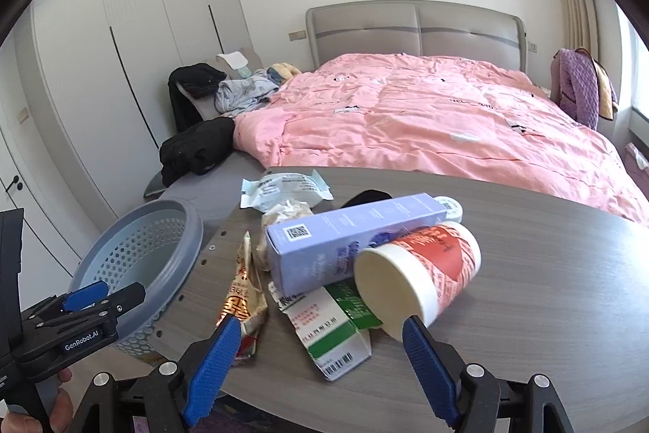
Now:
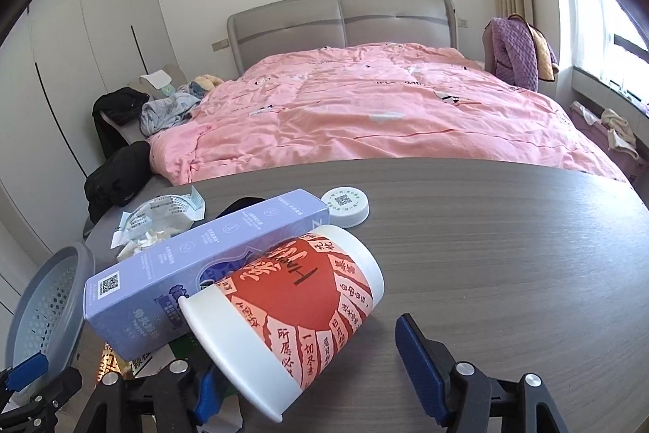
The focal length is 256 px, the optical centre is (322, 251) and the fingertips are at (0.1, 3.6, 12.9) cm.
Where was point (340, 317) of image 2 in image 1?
[462, 275]
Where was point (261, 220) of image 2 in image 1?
[408, 210]
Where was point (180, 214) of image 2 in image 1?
[311, 192]
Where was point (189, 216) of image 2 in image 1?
[320, 195]
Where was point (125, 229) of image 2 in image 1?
[255, 194]
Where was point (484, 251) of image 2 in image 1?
[535, 261]
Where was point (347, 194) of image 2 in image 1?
[448, 202]
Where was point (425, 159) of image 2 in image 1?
[495, 184]
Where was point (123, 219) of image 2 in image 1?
[246, 185]
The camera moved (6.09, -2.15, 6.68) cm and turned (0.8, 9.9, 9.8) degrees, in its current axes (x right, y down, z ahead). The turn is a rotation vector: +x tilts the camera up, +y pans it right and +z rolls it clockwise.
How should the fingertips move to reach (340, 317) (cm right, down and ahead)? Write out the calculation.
In image 1: (462, 275)
Lens distortion: too large to triangulate
Depth ~ 10.1 cm
Right of the camera = (x - centre x) * depth / focal length = (340 - 322) * 10.1 / 256 = 0.7 cm
Down from the camera = (y - centre y) * depth / focal length = (317 - 251) * 10.1 / 256 = 2.6 cm
From the fingertips = (right, down, depth) - fingertips = (0.7, 2.6, 10.1) - (0.1, 3.6, 12.9) = (0.6, -1.0, -2.8) cm
Is that point where the fingertips would close? maybe
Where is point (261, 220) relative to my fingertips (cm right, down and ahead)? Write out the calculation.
In image 1: (408, 210)
Lens distortion: small
Corrected for the turn = (408, 210) rotated by (-0.8, -9.9, -9.8) degrees = (354, 205)
Shift in x = 354 - 261 = 93 px
Pixels from centre = 354 - 322 = 32 px
Depth = (focal length * move right - pixels from centre * move ahead) / shift = (256 * 6.09 - 32 * 6.68) / 93 = (1559.04 - 213.76) / 93 = 1345.28 / 93 = 14.5 cm
Right of the camera = (x - centre x) * depth / focal length = (261 - 322) * 14.5 / 256 = -3.5 cm
Down from the camera = (y - centre y) * depth / focal length = (220 - 251) * 14.5 / 256 = -1.8 cm
From the fingertips = (right, down, depth) - fingertips = (-3.5, -1.8, 14.5) - (0.1, 3.6, 12.9) = (-3.6, -5.4, 1.6) cm
Is that point where the fingertips would close? no
